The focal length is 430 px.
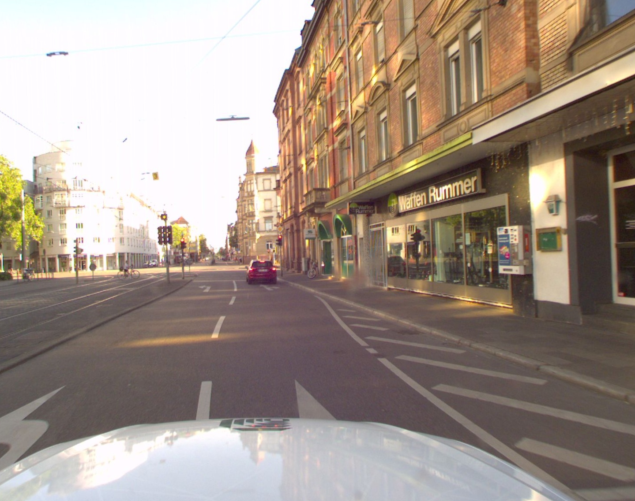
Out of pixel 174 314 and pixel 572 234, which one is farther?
pixel 174 314

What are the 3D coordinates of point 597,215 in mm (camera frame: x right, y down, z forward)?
(5067, -639, 8939)

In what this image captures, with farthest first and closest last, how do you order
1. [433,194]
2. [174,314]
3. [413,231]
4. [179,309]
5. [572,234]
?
[413,231] → [433,194] → [179,309] → [174,314] → [572,234]

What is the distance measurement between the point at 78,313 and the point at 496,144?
36.7ft

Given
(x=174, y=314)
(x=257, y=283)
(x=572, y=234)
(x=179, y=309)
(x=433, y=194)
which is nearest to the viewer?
(x=572, y=234)

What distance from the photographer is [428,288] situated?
1428cm

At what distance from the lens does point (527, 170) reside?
988cm

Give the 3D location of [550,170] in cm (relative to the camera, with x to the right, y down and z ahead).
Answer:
(448, -155, 934)

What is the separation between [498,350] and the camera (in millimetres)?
6991

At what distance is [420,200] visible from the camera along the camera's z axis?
14.1m

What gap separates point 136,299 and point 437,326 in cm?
1104

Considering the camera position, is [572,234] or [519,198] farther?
[519,198]

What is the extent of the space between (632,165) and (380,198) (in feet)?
28.9

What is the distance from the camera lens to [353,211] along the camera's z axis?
59.1 feet

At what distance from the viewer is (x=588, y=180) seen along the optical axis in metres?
8.88

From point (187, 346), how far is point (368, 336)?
11.0ft

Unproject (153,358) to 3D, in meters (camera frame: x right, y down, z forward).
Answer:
(-2.56, 1.65, 6.27)

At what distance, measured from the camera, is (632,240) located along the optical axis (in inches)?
368

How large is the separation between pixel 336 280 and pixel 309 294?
21.9 feet

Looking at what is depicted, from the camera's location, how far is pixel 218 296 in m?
17.2

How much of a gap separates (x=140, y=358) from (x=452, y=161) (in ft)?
28.5

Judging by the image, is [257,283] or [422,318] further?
[257,283]

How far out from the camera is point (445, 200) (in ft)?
41.9
